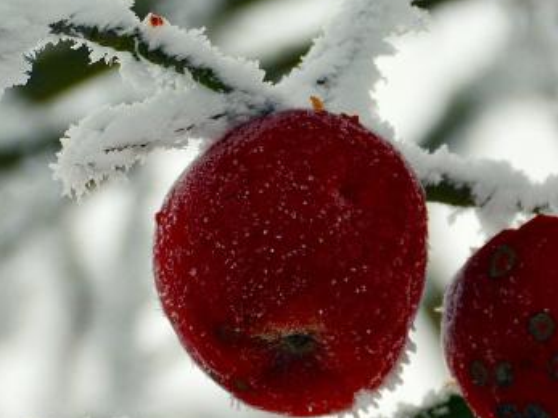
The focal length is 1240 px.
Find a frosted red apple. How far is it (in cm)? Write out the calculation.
Pixel: (295, 261)
Edges: (282, 412), (304, 110)
Apparent span = √((304 − 282)² + (412 − 110)²) = 303 px
Physical span ≈ 5.3 cm
Distance = focal length × physical span ÷ apparent span = 1240 × 5.3 ÷ 303 = 21.7 cm
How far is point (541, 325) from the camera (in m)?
0.235
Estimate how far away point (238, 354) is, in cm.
22.6
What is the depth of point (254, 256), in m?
0.213
